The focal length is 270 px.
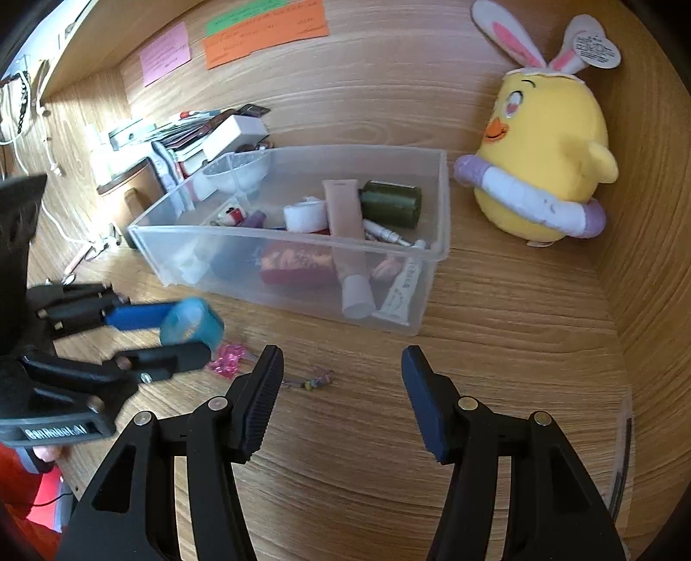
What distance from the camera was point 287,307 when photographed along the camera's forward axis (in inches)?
7.65

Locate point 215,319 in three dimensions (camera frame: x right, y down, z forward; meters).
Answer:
(-0.071, 0.019, 0.140)

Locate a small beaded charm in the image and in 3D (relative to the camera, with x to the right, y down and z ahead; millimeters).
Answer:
[317, 382], at (-14, 58, 154)

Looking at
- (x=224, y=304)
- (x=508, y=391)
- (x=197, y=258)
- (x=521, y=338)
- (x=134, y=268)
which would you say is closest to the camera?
(x=508, y=391)

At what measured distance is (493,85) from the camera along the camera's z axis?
0.690ft

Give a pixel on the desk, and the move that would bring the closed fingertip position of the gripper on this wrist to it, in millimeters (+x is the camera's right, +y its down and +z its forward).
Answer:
[345, 460], offset (2, 55, -10)

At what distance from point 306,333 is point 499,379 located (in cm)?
13.2

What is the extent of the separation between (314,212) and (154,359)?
0.546 ft

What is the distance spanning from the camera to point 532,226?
175mm

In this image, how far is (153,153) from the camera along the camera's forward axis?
0.265m

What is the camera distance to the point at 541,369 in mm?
134

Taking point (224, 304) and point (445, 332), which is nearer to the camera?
point (445, 332)

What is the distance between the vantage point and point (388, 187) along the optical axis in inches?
9.00

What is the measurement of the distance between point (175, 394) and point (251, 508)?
97 mm

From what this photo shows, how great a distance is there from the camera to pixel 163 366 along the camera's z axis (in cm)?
10.4

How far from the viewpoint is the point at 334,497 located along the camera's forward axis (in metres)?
0.105

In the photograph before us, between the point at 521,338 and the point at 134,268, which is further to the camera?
the point at 134,268

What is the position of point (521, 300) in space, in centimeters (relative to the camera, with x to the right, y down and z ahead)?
(14.2, 1.1, 17.5)

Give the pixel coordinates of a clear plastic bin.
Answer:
[281,234]

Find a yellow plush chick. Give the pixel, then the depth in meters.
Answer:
(543,151), 0.137 meters

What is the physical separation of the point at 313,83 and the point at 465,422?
38.7cm
